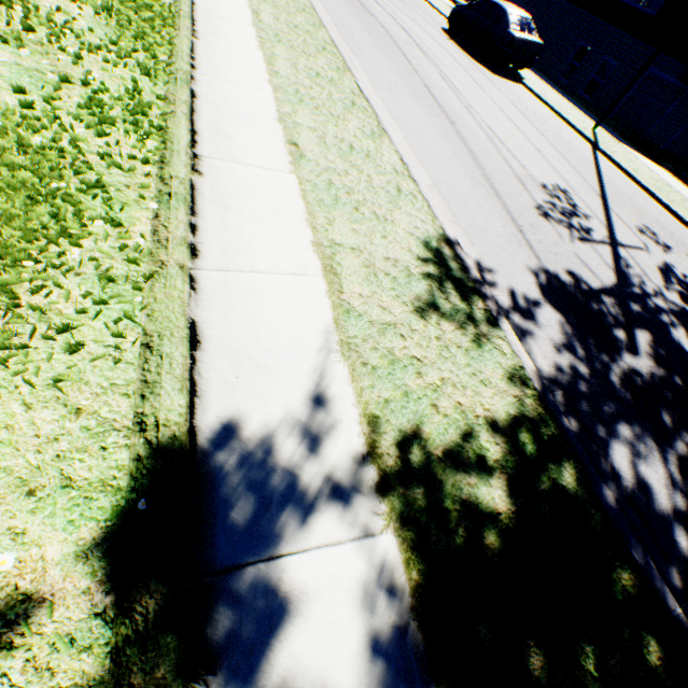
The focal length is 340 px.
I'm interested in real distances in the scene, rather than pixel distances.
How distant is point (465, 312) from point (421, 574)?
2.55 metres

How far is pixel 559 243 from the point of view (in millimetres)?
5893

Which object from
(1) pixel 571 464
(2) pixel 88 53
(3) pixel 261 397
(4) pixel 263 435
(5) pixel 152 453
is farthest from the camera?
(2) pixel 88 53

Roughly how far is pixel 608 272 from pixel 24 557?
302 inches

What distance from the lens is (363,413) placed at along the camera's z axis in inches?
103

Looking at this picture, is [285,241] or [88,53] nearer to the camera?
[285,241]

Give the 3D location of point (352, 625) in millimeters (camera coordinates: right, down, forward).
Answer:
(46, 1510, 1847)

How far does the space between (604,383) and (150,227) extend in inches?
201

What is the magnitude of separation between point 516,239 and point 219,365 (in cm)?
504

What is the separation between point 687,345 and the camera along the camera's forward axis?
5.21 m

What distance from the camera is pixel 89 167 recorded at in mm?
3312

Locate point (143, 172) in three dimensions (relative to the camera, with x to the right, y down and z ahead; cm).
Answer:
(-207, -177, 356)

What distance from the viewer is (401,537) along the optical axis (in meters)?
2.18

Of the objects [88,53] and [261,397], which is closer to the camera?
[261,397]

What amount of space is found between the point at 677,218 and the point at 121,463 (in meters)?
13.3

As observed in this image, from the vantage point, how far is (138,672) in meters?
1.52

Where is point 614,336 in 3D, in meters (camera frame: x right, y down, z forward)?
(3.67, -0.10, 4.69)

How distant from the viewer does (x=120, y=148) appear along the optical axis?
3530 mm

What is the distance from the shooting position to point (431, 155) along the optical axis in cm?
639

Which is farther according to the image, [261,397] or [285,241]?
[285,241]

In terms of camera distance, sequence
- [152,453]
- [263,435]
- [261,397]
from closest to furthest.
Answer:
1. [152,453]
2. [263,435]
3. [261,397]

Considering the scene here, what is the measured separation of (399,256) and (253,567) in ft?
10.7

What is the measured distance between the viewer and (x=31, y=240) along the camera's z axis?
2650mm
